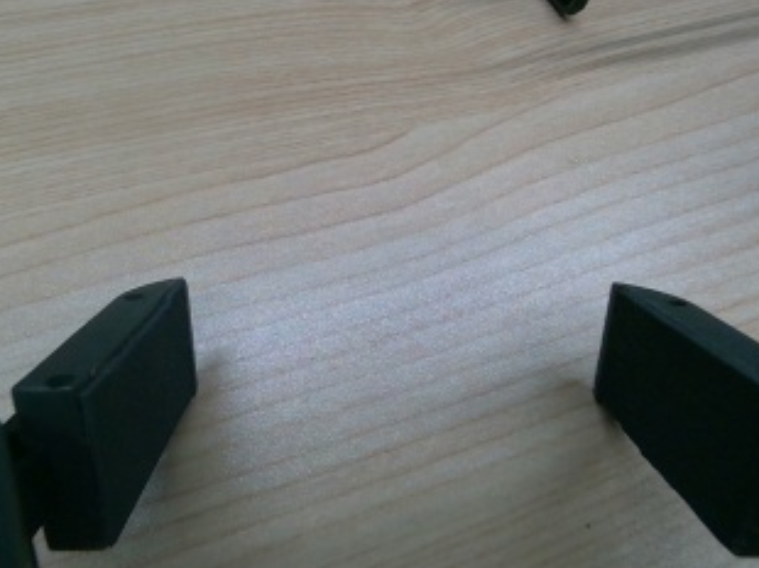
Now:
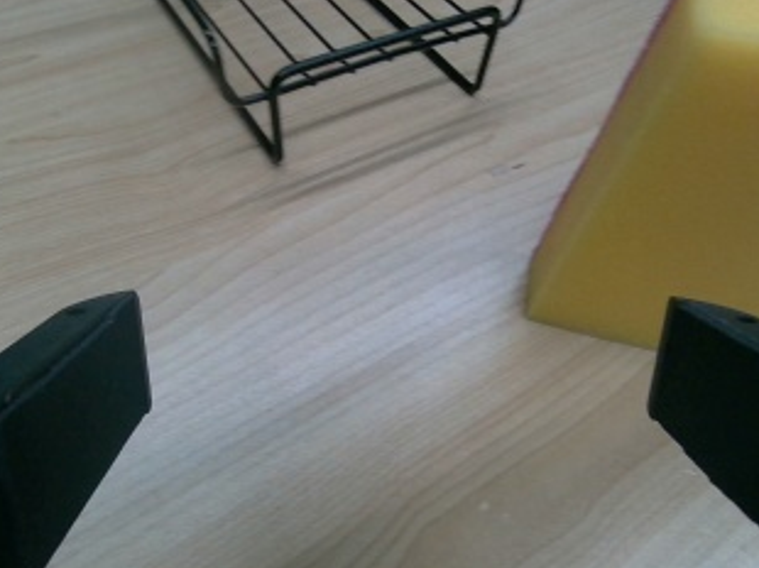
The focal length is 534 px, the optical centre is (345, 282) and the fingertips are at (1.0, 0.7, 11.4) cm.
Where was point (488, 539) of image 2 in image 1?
out of view
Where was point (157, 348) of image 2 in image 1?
[395, 238]
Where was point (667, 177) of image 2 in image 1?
out of view
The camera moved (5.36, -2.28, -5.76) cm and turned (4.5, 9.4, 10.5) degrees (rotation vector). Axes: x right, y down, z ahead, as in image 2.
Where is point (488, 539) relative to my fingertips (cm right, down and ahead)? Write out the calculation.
Match in image 1: out of view, so can't triangulate
Estimated depth ~ 15.0 cm
Right of the camera = (x - centre x) * depth / focal length = (488 - 345) * 15.0 / 534 = 4.0 cm
Down from the camera = (y - centre y) * depth / focal length = (539 - 282) * 15.0 / 534 = 7.2 cm
From the fingertips = (right, down, depth) - fingertips = (4.0, 7.2, 15.0) - (1.0, 0.7, 11.4) = (3.0, 6.5, 3.6) cm
Between the fingers? no
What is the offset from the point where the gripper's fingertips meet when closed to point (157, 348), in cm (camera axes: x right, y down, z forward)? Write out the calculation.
Match in image 1: (395, 238)
Lens distortion: small
Without the rotation = (395, 238) rotated by (-4.5, -9.4, -10.5) degrees = (303, 280)
Parallax in x = 303 - 157 = 146 px
Pixels from centre = 303 - 345 = -42 px
Depth = (focal length * move right - pixels from centre * move ahead) / parallax = (534 * 5.36 - (-42) * (-5.76)) / 146 = (2862.24 - 241.92) / 146 = 2620.32 / 146 = 17.9 cm
Right of the camera = (x - centre x) * depth / focal length = (157 - 345) * 17.9 / 534 = -6.3 cm
Down from the camera = (y - centre y) * depth / focal length = (348 - 282) * 17.9 / 534 = 2.2 cm
From the fingertips = (right, down, depth) - fingertips = (-6.3, 2.2, 17.9) - (1.0, 0.7, 11.4) = (-7.3, 1.5, 6.5) cm
Between the fingers? no
